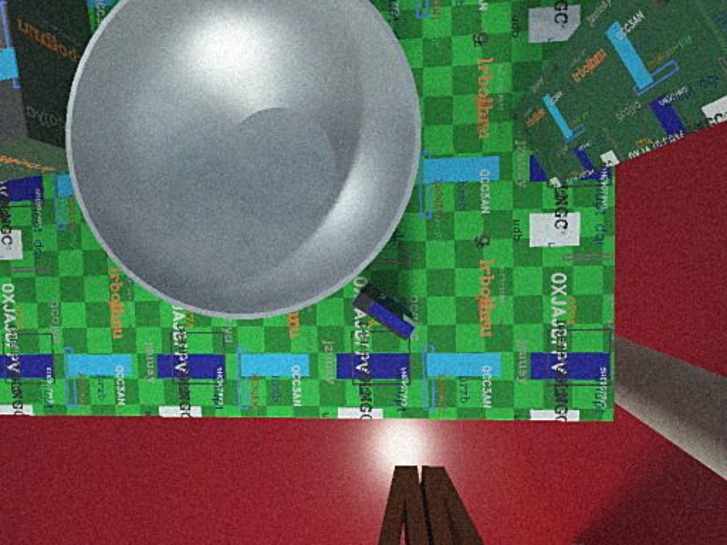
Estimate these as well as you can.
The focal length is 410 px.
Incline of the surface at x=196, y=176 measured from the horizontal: 32 deg
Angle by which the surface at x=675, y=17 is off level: 90 deg
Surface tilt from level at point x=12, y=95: 1 deg
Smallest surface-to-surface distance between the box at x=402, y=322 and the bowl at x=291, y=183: 0.9 cm
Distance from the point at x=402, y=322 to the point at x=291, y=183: 14.9 cm
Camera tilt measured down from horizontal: 84 deg
